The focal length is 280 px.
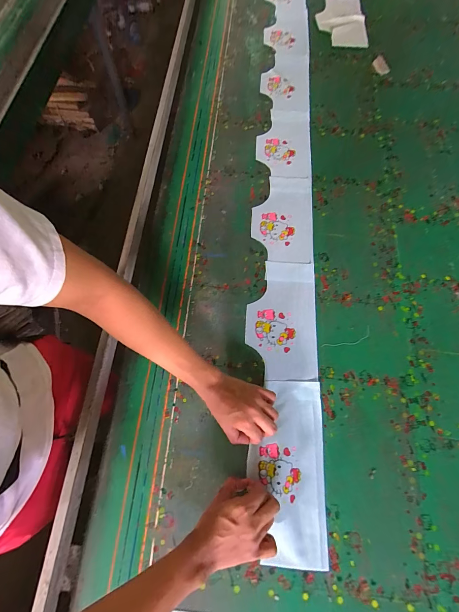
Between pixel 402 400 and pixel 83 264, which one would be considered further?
pixel 402 400

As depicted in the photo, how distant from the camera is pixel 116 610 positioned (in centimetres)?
34.3

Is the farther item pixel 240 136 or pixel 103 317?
pixel 240 136

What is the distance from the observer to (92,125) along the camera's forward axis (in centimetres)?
226.5

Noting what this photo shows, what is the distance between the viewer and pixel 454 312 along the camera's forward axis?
0.653 m

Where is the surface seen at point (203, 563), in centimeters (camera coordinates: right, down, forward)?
(-3.8, 37.4, 41.3)

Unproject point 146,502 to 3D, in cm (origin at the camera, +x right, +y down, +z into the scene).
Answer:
(-14.9, 35.2, 50.8)

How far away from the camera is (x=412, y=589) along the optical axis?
0.478 m

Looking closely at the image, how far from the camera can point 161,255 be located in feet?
2.237

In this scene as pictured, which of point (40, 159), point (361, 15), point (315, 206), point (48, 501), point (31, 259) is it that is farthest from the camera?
point (40, 159)

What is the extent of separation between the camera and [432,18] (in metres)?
0.996

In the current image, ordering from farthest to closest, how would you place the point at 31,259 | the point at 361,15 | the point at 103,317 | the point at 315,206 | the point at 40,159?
the point at 40,159
the point at 361,15
the point at 315,206
the point at 103,317
the point at 31,259

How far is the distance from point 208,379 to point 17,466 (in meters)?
0.317

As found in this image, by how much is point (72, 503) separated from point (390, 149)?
116.0 centimetres

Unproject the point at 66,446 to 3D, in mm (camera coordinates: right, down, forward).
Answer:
(-335, 289, 585)

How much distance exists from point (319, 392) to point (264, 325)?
176 mm

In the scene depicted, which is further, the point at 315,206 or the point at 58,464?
the point at 315,206

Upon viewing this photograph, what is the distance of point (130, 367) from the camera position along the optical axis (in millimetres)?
590

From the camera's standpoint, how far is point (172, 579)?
1.253ft

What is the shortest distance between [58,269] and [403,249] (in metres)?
0.743

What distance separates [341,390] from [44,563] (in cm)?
61.7

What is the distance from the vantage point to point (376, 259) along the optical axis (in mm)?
693

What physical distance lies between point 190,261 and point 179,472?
0.445 m
